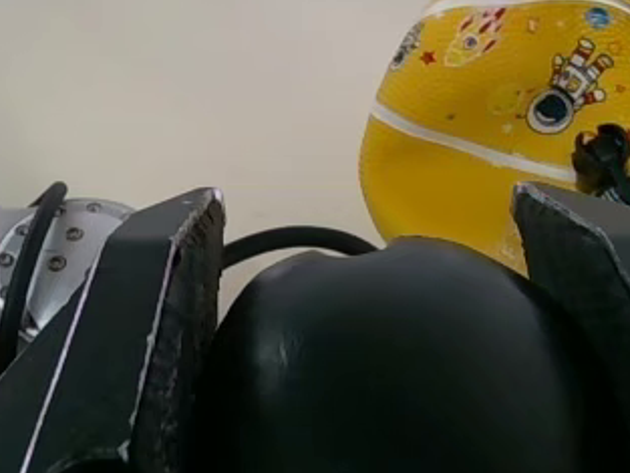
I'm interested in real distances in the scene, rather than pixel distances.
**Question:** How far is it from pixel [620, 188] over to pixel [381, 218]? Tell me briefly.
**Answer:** Best guess: 78 mm.

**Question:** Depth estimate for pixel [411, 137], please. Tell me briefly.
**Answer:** Close to 269 mm.

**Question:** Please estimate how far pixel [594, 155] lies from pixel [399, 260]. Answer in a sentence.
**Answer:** They're about 181 mm apart.

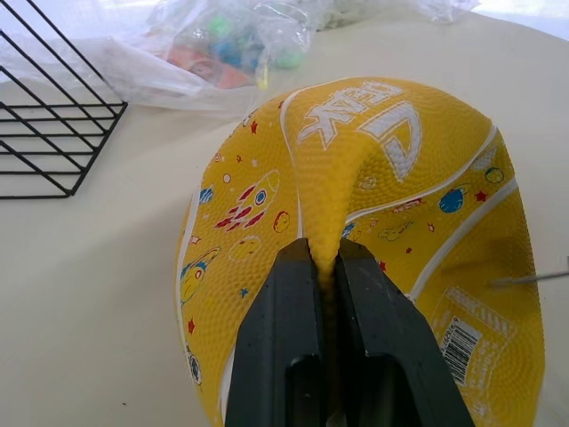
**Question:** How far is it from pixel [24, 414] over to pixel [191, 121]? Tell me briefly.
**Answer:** Best guess: 277 mm.

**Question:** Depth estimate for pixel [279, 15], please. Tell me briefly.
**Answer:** Close to 456 mm.

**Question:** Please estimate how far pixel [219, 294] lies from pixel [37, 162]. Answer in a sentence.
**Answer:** They're about 301 mm apart.

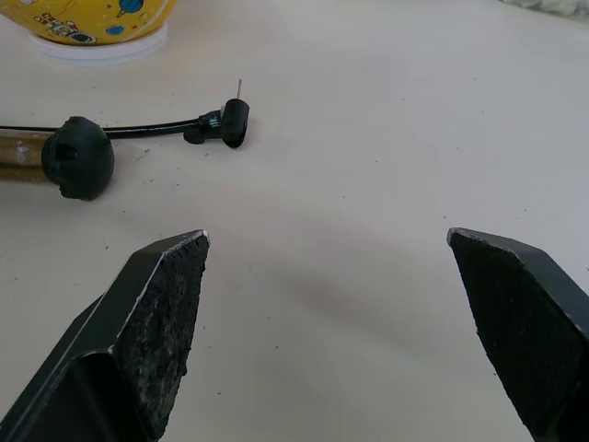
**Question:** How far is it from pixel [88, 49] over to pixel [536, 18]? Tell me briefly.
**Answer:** Best guess: 471 mm.

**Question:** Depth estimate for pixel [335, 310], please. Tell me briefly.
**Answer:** Close to 156 mm.

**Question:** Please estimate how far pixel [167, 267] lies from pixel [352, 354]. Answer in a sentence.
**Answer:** They're about 92 mm apart.

